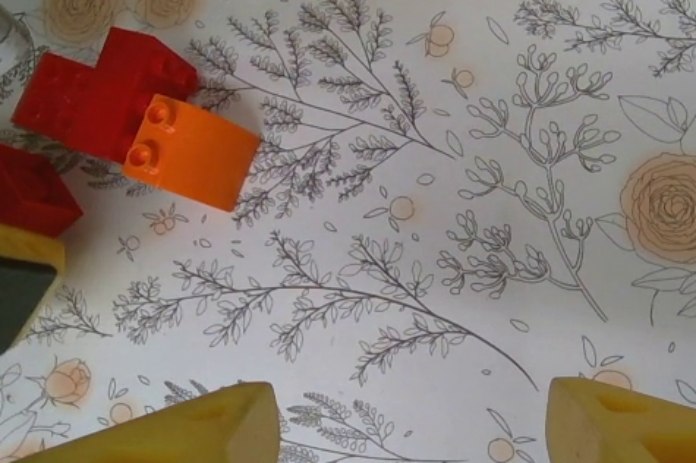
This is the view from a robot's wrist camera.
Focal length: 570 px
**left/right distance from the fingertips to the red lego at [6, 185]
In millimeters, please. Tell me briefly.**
About 144 mm left, I think.

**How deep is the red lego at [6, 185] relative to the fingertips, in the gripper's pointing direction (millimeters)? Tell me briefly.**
About 117 mm along the axis.

